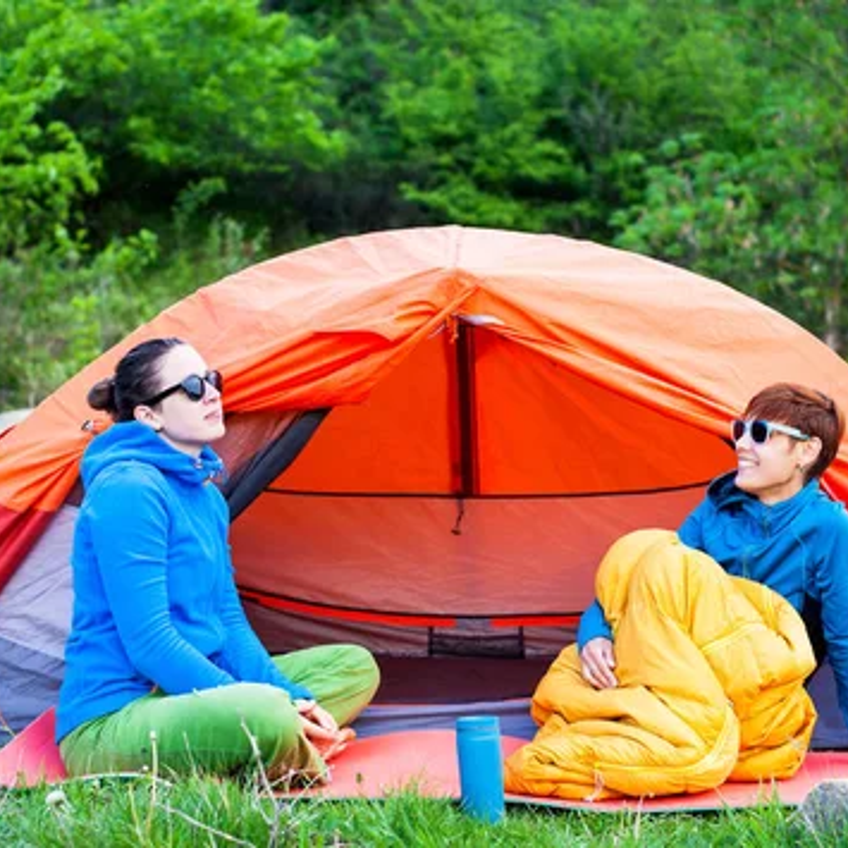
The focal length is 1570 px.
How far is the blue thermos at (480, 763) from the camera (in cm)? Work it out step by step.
Opposite edges: (477, 715), (483, 821)
Actual size across the line of sight ≈ 22.4 cm
Size in the image = √((483 - 477)² + (821 - 715)²) = 106 px
Distance = focal length · actual size / size in the image = 1570 · 22.4 / 106 = 331.8 cm
